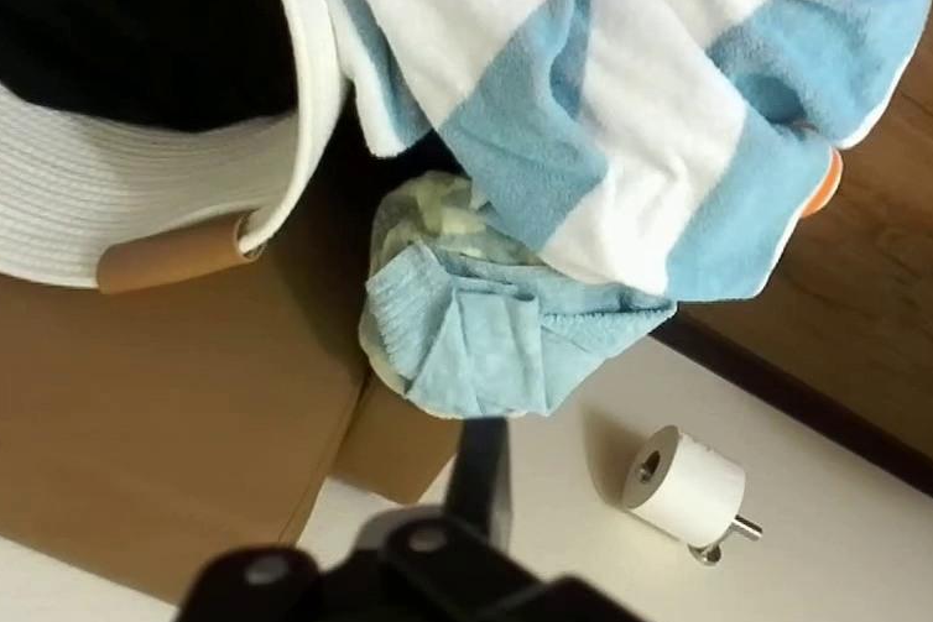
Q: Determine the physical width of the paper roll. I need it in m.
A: 0.144
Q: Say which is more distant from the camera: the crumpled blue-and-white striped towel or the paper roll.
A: paper roll
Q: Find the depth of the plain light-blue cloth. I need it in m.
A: 0.692
